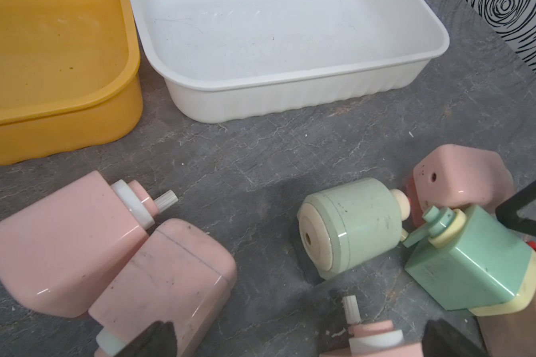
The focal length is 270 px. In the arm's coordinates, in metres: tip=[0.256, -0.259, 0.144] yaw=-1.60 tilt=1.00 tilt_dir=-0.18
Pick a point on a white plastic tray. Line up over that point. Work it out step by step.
White plastic tray: at (277, 23)
Going straight down, the gripper lands at: (256, 336)
Offset right in the image ~ 0.001 m
Offset up in the image ~ 0.369 m
Image right, in the arm's axes = (cos(yaw), sin(yaw)) = (cos(-1.60), sin(-1.60)) = (-0.029, -1.000)
Image up, in the arm's axes = (-sin(yaw), cos(yaw)) = (1.000, -0.029)
Move = offset right * image right + offset up * image up = 0.001 * (-0.029, -1.000) + 0.369 * (1.000, -0.029) = (0.369, -0.012) m
Goal = tip + move = (0.256, -0.259) + (0.369, -0.012) = (0.625, -0.271) m
Distance to move = sqrt(0.369**2 + (-0.012)**2) = 0.369 m
Lined up already (within 0.02 m)? 0.369 >= 0.02, so no
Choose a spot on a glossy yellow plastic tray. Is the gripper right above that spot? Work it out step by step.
Glossy yellow plastic tray: at (29, 53)
Going straight down, the gripper lands at: (256, 336)
Offset right in the image ~ -0.253 m
Offset up in the image ~ 0.240 m
Image right, in the arm's axes = (cos(yaw), sin(yaw)) = (cos(-1.60), sin(-1.60)) = (-0.029, -1.000)
Image up, in the arm's axes = (-sin(yaw), cos(yaw)) = (1.000, -0.029)
Move = offset right * image right + offset up * image up = -0.253 * (-0.029, -1.000) + 0.240 * (1.000, -0.029) = (0.247, 0.246) m
Goal = tip + move = (0.256, -0.259) + (0.247, 0.246) = (0.503, -0.013) m
Distance to move = sqrt(0.247**2 + 0.246**2) = 0.349 m
Lined up (within 0.02 m)? 0.349 >= 0.02, so no
